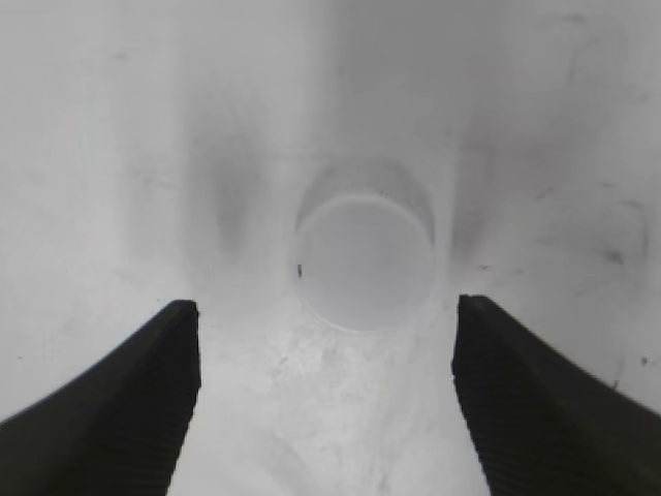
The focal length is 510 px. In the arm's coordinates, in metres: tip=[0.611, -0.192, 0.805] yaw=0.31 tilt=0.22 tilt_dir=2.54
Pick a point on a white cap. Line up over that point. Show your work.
White cap: at (364, 258)
Spot straight below the gripper: (338, 293)
Error right in the image: about 0.007 m
Error up in the image: about 0.010 m
Image right, in the arm's axes = (cos(yaw), sin(yaw)) = (cos(0.31), sin(0.31)) = (0.952, 0.305)
Image up, in the arm's axes = (-sin(yaw), cos(yaw)) = (-0.305, 0.952)
Move = error right * image right + error up * image up = 0.007 * (0.952, 0.305) + 0.010 * (-0.305, 0.952) = (0.004, 0.012) m
Goal = tip + move = (0.611, -0.192) + (0.004, 0.012) = (0.615, -0.180) m
Length of the move = sqrt(0.004^2 + 0.012^2) = 0.013 m
Lined up already (within 0.02 m)? 0.013 < 0.02, so yes
